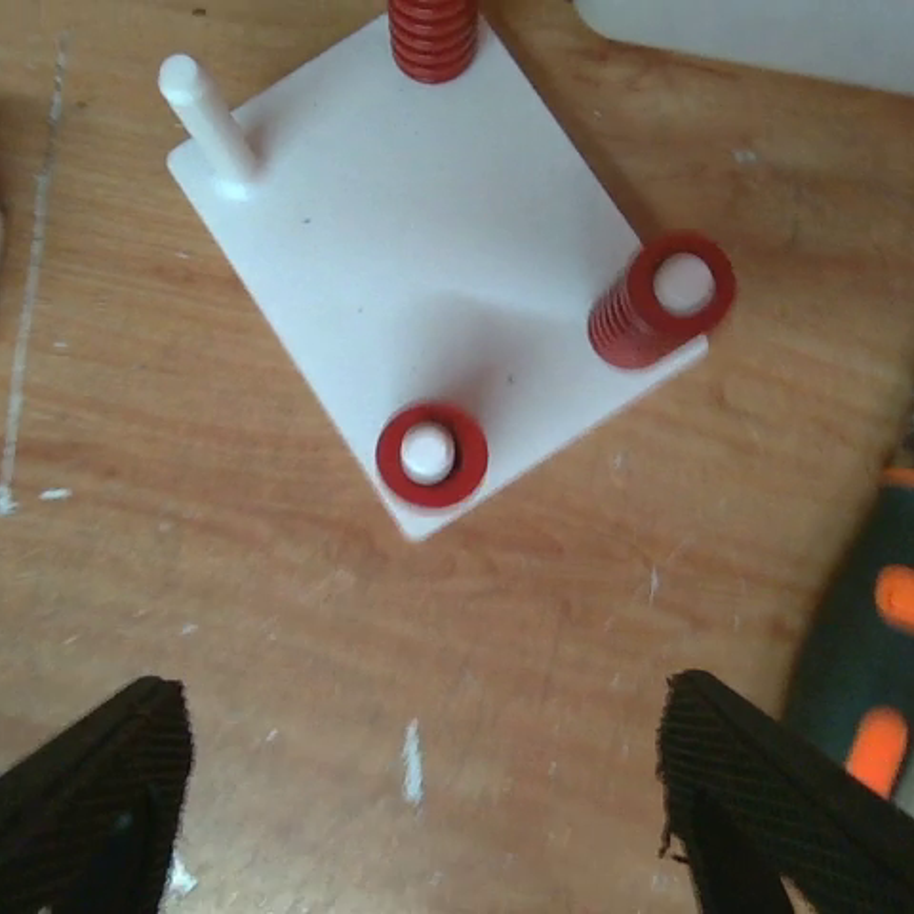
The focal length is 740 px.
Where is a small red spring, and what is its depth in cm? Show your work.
Pixel: (433, 29)
Opposite edges: (393, 41), (476, 41)
Span in the image = 476 − 393 = 83 px
Actual span ≈ 2.7 cm
Depth = focal length × actual span / span in the image = 740 × 2.7 / 83 = 24.1 cm
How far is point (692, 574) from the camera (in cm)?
25.6
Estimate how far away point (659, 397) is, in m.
0.260
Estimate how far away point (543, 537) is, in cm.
25.8
